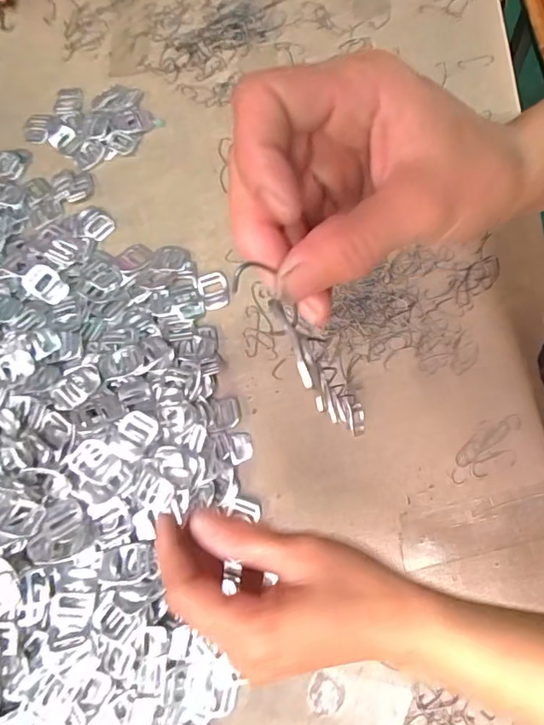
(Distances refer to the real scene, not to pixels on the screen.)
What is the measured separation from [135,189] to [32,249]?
121 millimetres

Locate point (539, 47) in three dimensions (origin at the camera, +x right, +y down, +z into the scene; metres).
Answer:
(0.441, -0.520, 0.701)

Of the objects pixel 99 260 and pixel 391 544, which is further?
pixel 99 260

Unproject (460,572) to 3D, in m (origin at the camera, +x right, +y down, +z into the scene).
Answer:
(0.171, 0.183, 0.414)

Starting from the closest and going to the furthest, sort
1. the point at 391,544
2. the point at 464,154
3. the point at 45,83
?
1. the point at 464,154
2. the point at 391,544
3. the point at 45,83

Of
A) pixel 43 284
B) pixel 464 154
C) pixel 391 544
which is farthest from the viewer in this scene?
pixel 43 284

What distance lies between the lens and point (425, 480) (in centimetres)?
44.0

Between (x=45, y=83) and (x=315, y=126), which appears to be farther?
(x=45, y=83)

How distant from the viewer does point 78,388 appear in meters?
0.498

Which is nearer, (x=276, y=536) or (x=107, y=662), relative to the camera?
(x=276, y=536)

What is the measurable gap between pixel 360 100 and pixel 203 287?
40.3 centimetres

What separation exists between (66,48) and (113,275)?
326 mm

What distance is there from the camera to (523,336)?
0.436 meters

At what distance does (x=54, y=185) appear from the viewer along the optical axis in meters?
0.614

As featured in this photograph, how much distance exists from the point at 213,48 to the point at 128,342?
14.93 inches

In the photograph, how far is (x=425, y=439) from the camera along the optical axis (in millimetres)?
448

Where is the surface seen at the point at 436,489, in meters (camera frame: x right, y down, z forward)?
(0.158, 0.115, 0.435)

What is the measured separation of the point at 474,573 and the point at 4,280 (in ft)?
1.747

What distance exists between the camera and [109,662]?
1.454 feet

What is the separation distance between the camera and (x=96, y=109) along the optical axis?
2.032 ft

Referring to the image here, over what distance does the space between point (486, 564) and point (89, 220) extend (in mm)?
536

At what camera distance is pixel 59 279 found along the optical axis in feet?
1.839

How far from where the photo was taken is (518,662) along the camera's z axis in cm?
21.5
